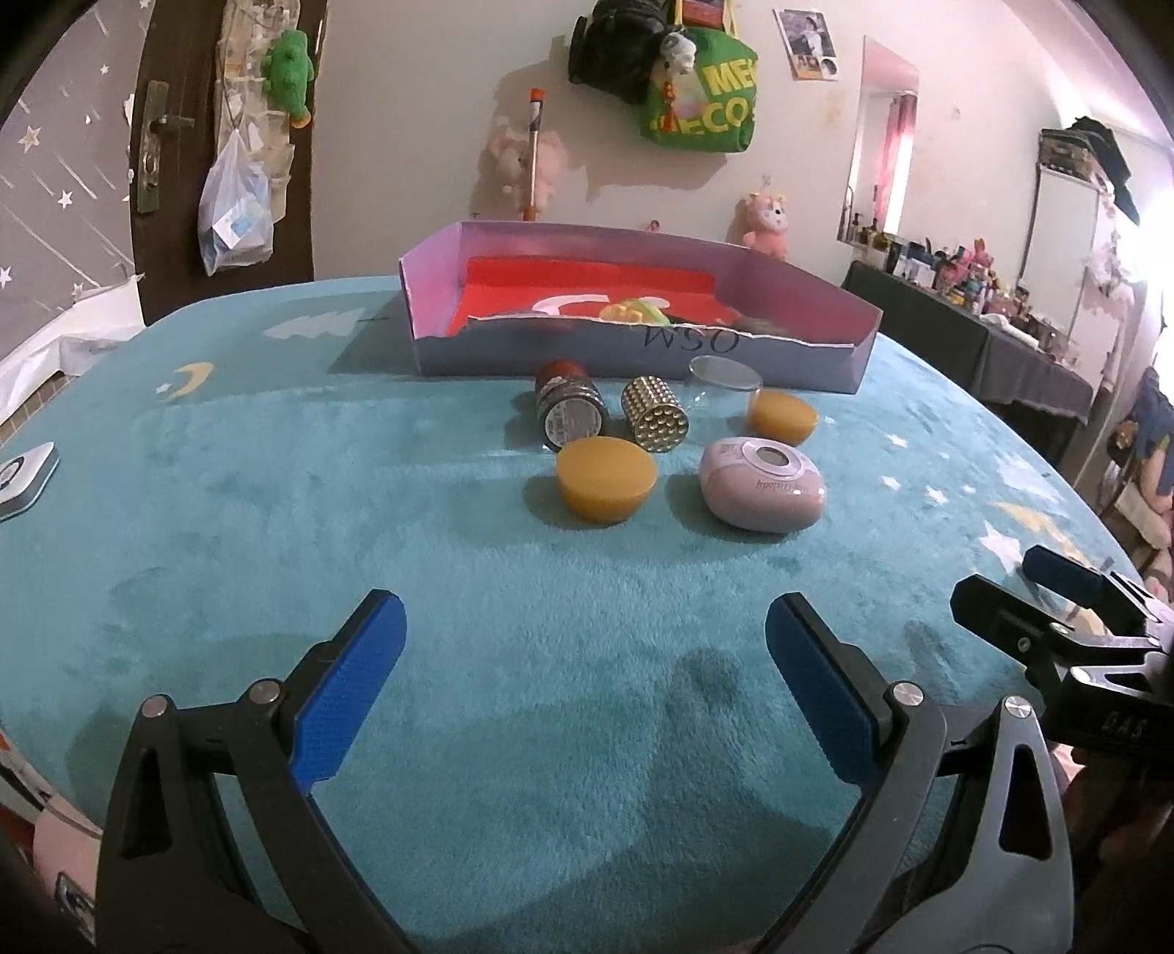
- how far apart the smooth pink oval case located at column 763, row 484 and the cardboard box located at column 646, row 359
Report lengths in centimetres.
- ~12.5 centimetres.
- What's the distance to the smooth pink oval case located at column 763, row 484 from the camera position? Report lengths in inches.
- ~6.0 inches.
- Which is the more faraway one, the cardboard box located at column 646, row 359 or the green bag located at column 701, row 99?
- The green bag.
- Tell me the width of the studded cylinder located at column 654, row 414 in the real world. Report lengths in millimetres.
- ~25 millimetres.
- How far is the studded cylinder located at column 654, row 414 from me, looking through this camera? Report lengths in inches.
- ~7.6 inches.
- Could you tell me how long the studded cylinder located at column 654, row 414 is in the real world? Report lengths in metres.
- ~0.038 metres.
